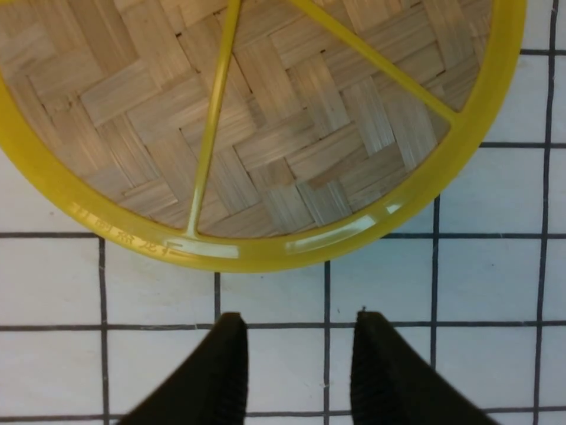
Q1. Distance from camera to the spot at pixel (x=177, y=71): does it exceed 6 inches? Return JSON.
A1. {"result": true}

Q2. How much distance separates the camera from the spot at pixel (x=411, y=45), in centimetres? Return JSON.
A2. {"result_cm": 19.5}

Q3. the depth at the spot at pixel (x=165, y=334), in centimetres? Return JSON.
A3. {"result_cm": 22.7}

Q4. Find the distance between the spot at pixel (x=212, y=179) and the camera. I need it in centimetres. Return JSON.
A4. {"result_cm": 19.7}

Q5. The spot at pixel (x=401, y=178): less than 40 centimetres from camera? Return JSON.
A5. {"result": true}

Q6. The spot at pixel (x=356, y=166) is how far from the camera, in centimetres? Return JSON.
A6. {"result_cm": 20.0}

